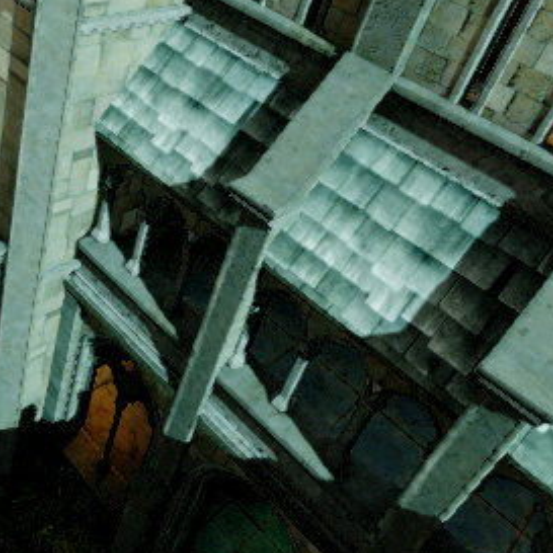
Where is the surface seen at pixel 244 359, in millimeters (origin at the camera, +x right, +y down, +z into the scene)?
(-563, 1178, 10210)

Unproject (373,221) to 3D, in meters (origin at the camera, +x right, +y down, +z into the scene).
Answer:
(1.11, -0.72, 8.25)

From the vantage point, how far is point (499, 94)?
7.58 metres

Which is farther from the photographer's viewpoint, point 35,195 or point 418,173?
point 35,195

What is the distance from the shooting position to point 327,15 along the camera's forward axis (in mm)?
8288

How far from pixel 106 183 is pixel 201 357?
3163 mm

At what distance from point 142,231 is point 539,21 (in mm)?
6172

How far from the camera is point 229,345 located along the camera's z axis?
9.79 meters

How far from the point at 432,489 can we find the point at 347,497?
1423mm

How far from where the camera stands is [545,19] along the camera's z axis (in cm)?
701

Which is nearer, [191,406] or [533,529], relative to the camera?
[191,406]

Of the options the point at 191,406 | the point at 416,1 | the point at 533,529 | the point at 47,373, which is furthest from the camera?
the point at 47,373

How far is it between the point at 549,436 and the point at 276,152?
401 centimetres

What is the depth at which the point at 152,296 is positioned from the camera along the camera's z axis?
1062 centimetres

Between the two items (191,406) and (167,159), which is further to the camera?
(191,406)

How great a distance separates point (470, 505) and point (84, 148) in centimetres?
791

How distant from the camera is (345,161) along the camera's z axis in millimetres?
8458

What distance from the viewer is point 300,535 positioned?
1046 centimetres

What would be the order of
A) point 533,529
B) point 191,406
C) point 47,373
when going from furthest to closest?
point 47,373
point 533,529
point 191,406

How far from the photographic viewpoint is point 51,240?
1052cm

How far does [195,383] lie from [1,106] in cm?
512

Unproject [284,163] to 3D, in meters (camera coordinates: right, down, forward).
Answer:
(0.07, -1.41, 7.98)

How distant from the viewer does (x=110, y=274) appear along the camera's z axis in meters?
10.7
